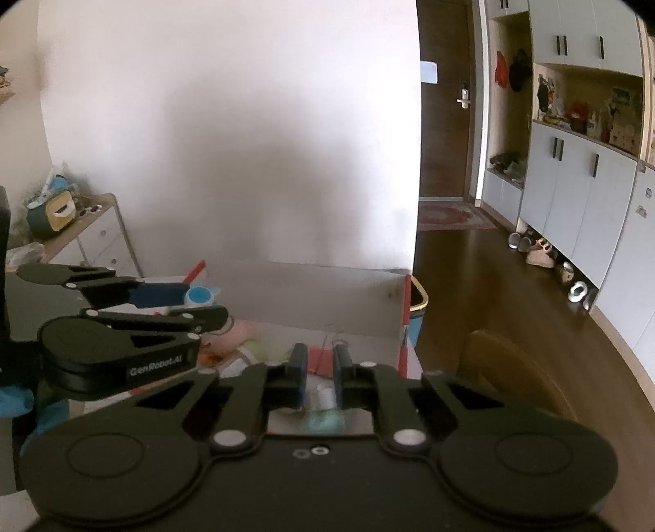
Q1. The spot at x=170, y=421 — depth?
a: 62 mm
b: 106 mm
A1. a

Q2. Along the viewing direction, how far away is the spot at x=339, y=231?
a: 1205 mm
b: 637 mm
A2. a

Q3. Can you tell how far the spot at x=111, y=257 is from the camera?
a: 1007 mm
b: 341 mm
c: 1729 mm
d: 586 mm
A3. a

